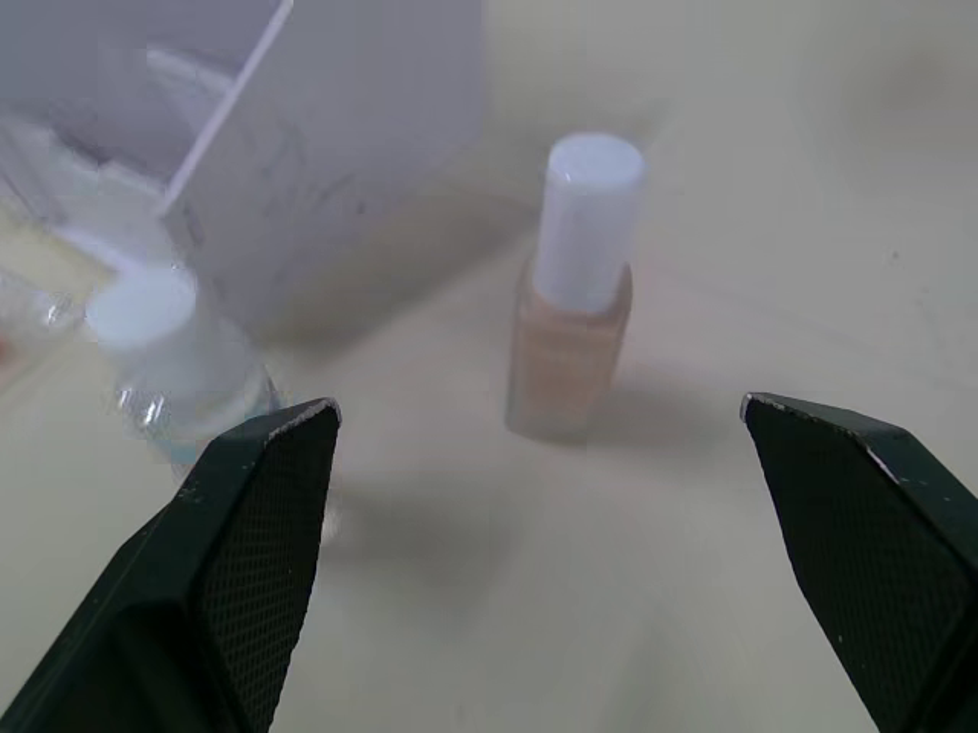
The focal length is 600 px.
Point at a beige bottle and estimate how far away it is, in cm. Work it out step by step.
Location: (575, 289)
Edge pixels: (522, 280), (629, 294)
Span in the image = sqrt((629 - 522)^2 + (294 - 280)^2) = 108 px
Real span: about 3.2 cm
Distance = focal length * real span / span in the image = 600 * 3.2 / 108 = 17.8 cm
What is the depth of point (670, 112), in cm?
33.7
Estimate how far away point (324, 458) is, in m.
0.093
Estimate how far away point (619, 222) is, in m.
0.154
